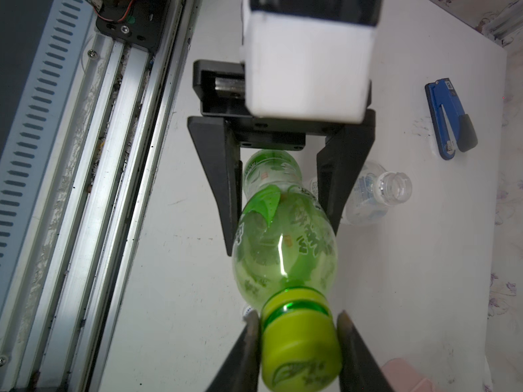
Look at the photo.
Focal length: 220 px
Relative to the gripper, the aluminium rail at (86, 193) is on the left.
In the plane perpendicular to the gripper's axis, the tool must move to align with the translucent green bottle at (284, 242) by 0.005 meters to the left and 0.027 meters up.
Straight-line range from the fingertips to the yellow-green cap at (300, 350): 0.025 meters.
The camera is separated from the translucent green bottle at (284, 242) by 0.100 meters.
